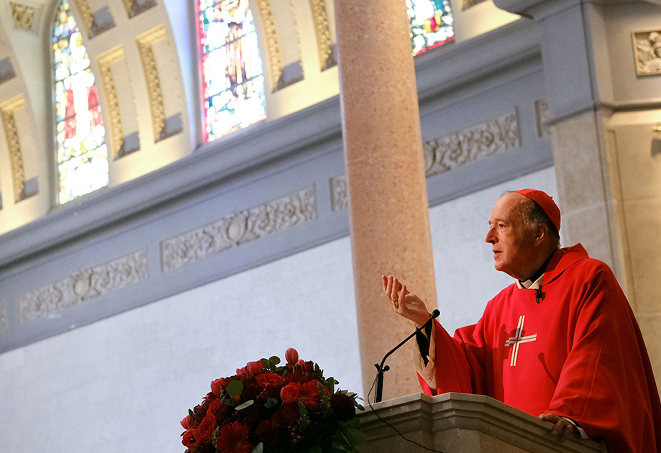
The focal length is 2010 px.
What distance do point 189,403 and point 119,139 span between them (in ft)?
13.6

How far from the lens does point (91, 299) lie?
20.8m

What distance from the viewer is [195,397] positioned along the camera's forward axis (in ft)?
60.3

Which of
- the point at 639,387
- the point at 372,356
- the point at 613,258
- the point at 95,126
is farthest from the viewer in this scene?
the point at 95,126

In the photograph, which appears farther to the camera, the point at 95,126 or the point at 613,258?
the point at 95,126

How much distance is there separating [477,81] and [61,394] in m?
6.78

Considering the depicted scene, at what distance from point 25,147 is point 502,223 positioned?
16.4m

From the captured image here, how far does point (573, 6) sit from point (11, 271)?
1029 centimetres

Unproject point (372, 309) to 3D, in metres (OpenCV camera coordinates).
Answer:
(0.21, 0.42, 10.10)

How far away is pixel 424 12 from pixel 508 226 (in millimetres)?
10188

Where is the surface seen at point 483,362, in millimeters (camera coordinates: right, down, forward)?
(578, 514, 7596)

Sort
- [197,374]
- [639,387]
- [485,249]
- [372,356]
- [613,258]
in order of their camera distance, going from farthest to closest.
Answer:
[197,374], [485,249], [613,258], [372,356], [639,387]

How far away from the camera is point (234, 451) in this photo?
17.9 feet

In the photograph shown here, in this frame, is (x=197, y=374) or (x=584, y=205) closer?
(x=584, y=205)

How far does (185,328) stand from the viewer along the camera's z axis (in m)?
19.0

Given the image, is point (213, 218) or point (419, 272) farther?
point (213, 218)

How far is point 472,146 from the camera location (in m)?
15.9

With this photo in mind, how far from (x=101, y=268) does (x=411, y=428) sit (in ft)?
50.8

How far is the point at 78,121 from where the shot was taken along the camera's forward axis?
22491mm

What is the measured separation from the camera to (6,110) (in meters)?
23.4

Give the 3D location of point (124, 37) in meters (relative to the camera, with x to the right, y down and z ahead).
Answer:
(-2.15, -1.98, 21.05)

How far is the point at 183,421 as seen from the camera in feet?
19.6

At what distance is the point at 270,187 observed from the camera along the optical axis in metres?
18.7
